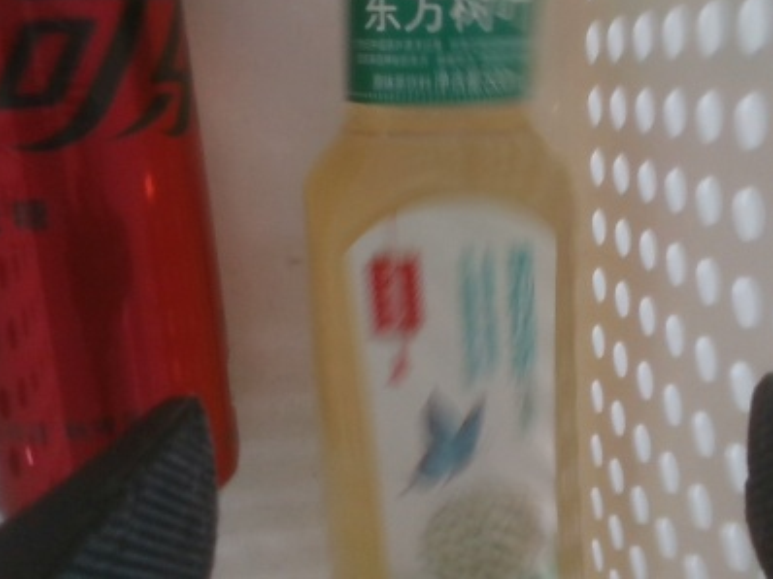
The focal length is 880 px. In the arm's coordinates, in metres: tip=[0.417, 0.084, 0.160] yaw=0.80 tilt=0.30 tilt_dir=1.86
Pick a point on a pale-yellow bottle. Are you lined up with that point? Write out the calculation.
Pale-yellow bottle: pixel (443, 269)
Spot straight below the gripper: (436, 358)
Offset right in the image: about 0.001 m
Offset up in the image: about 0.018 m
Image right, in the arm's axes = (cos(yaw), sin(yaw)) = (cos(0.80), sin(0.80)) = (0.697, 0.717)
Image up, in the arm's axes = (-sin(yaw), cos(yaw)) = (-0.717, 0.697)
Move = offset right * image right + offset up * image up = 0.001 * (0.697, 0.717) + 0.018 * (-0.717, 0.697) = (-0.012, 0.013) m
Target = tip + move = (0.417, 0.084) + (-0.012, 0.013) = (0.405, 0.097) m
Distance to move = sqrt((-0.012)^2 + 0.013^2) = 0.018 m
Lined up (within 0.02 m)? 0.018 < 0.02, so yes
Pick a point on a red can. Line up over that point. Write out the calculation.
Red can: pixel (51, 171)
Spot straight below the gripper: (436, 358)
Offset right in the image: about -0.072 m
Offset up in the image: about 0.039 m
Image right, in the arm's axes = (cos(yaw), sin(yaw)) = (cos(0.80), sin(0.80)) = (0.697, 0.717)
Image up, in the arm's axes = (-sin(yaw), cos(yaw)) = (-0.717, 0.697)
Move = offset right * image right + offset up * image up = -0.072 * (0.697, 0.717) + 0.039 * (-0.717, 0.697) = (-0.078, -0.024) m
Target = tip + move = (0.417, 0.084) + (-0.078, -0.024) = (0.339, 0.060) m
Distance to move = sqrt((-0.078)^2 + (-0.024)^2) = 0.082 m
Already lined up (within 0.02 m)? 0.082 >= 0.02, so no
